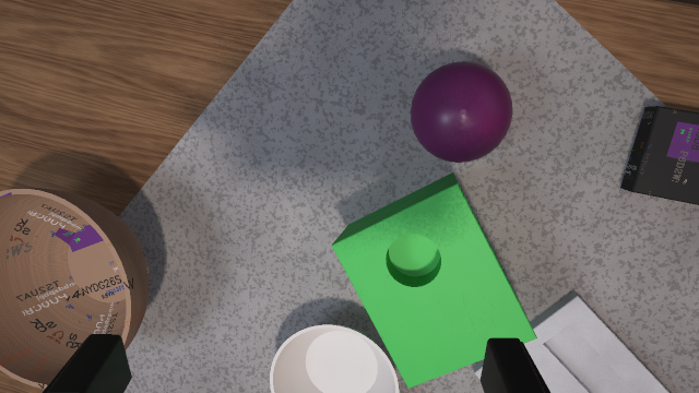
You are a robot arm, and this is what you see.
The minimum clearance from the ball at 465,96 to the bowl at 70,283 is 18.9 cm.
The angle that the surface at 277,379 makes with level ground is 65°.
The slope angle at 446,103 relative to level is 21°.
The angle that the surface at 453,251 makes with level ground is 0°.
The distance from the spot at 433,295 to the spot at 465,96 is 10.9 cm.
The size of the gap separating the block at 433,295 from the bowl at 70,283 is 12.5 cm.
